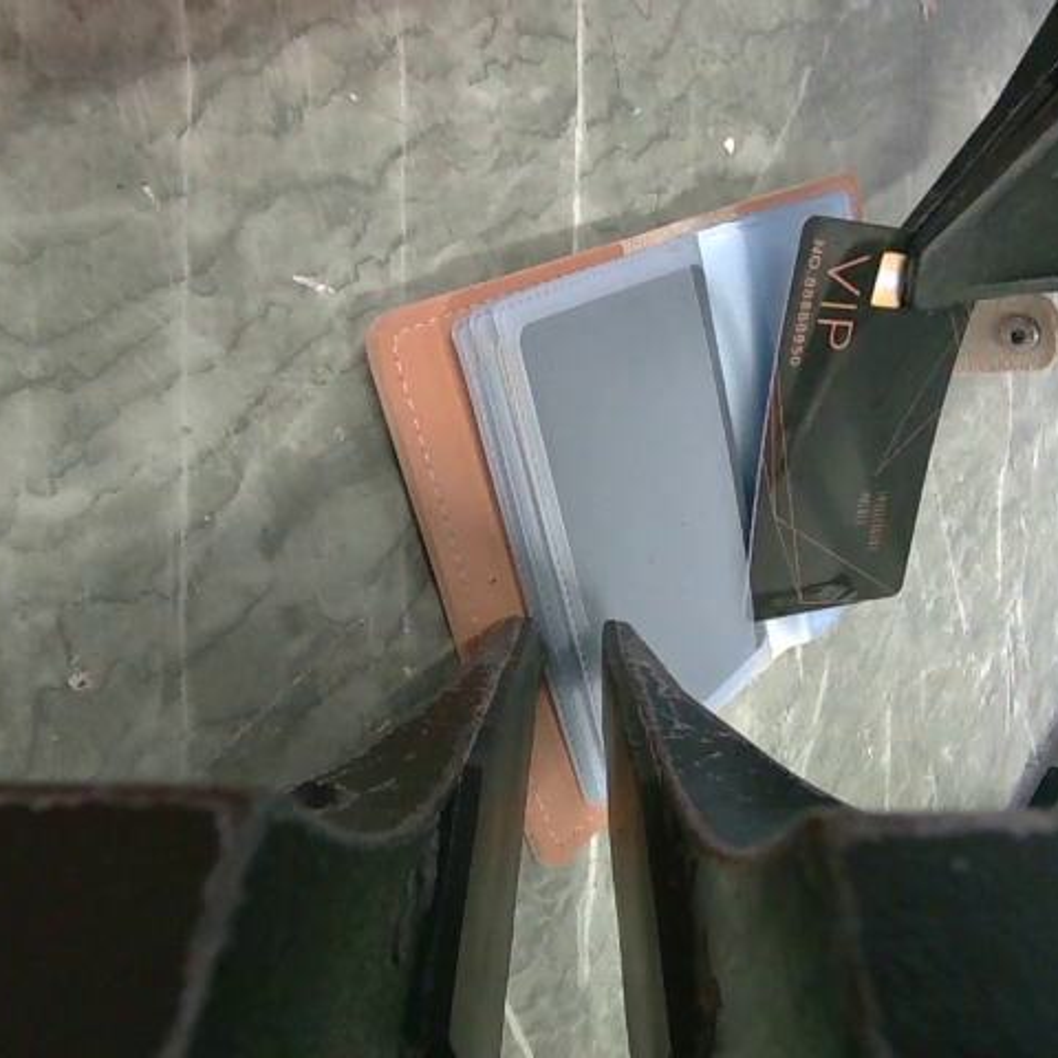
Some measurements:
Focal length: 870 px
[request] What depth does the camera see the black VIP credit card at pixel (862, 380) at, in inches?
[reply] 7.4 in
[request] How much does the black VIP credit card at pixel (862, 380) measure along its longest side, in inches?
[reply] 3.3 in
